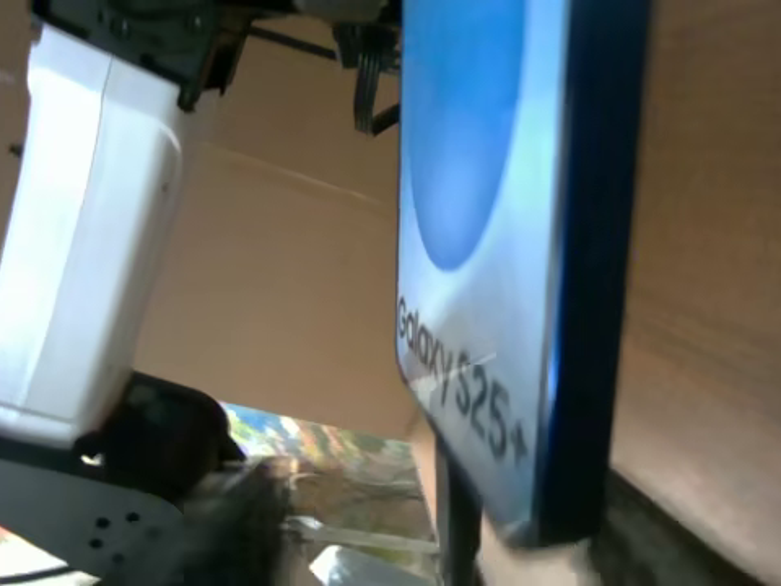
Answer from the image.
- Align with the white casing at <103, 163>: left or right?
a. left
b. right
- a.
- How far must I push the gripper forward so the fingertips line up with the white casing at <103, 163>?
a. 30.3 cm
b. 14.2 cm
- b.
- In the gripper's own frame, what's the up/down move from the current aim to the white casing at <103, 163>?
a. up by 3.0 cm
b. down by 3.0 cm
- a.
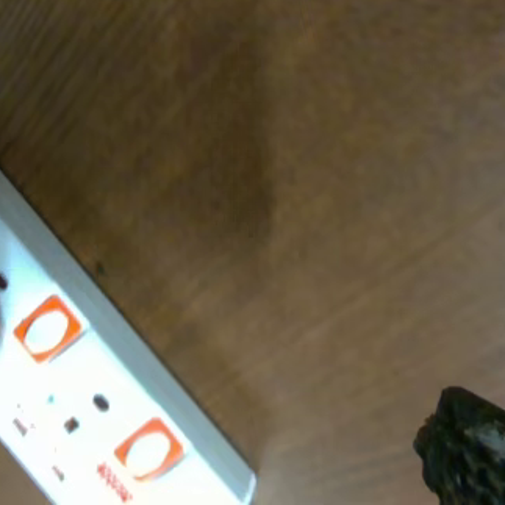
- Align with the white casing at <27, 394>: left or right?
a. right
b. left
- b.
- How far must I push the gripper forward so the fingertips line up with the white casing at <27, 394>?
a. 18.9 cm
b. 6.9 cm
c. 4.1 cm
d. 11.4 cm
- b.
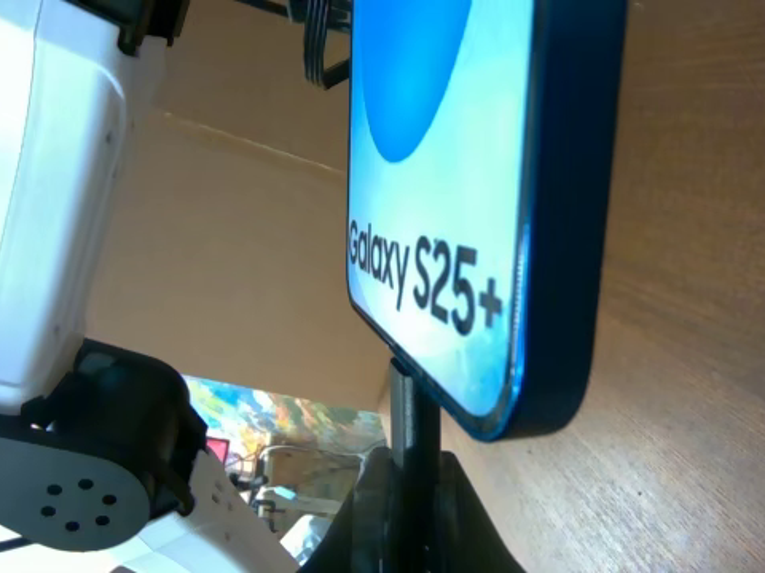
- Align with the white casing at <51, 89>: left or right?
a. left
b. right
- a.
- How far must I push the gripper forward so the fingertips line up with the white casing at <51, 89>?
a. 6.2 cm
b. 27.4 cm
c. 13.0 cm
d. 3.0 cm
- c.
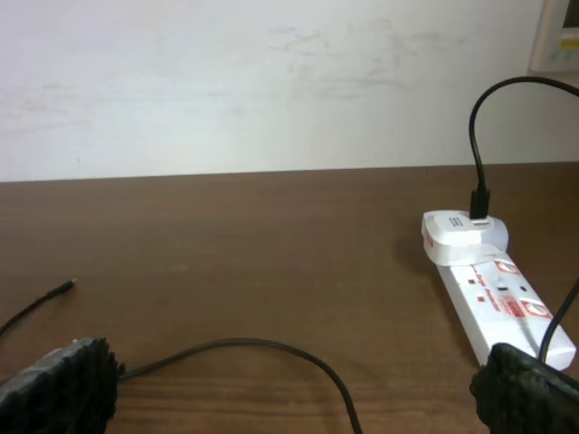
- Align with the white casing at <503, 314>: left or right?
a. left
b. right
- b.
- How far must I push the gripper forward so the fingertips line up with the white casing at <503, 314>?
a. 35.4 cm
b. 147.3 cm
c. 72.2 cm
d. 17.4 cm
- d.
